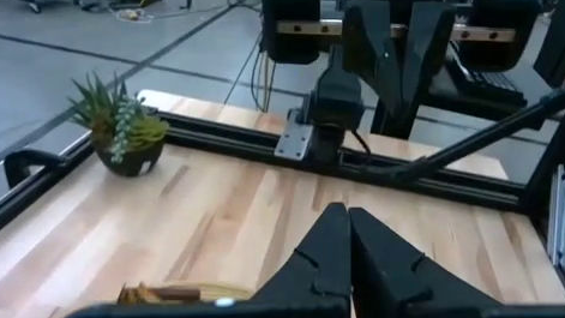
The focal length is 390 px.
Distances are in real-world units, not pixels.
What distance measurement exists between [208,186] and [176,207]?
0.206 feet

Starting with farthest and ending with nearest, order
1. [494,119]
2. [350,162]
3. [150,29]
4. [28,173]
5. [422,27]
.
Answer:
[150,29] → [494,119] → [350,162] → [28,173] → [422,27]

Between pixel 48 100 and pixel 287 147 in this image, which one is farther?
pixel 48 100

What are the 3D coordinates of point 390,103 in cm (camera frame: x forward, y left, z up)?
(23.1, -6.6, 3.4)

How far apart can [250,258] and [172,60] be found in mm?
3109

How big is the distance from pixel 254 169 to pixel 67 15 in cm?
413.6

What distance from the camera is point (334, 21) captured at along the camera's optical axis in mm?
278

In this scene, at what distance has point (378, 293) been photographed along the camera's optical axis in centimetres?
7.1

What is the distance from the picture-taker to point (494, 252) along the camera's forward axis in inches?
21.36

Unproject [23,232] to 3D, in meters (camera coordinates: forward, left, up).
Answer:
(0.498, 0.313, -0.089)

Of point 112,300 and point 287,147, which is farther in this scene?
point 287,147

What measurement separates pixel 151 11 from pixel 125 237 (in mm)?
4398

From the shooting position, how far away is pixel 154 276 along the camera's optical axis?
45.9 cm

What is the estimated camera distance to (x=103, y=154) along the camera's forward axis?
22.65 inches

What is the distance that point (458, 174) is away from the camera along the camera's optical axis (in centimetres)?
67.1

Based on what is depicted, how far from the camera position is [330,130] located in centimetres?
63.7

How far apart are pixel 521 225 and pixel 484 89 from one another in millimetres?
388

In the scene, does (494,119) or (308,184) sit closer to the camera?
(308,184)

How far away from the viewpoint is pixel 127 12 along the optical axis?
417.2 cm

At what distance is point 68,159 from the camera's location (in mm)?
592

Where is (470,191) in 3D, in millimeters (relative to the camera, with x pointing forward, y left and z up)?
(637, -322, -55)

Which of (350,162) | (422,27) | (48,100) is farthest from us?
(48,100)

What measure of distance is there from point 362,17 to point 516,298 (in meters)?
0.435
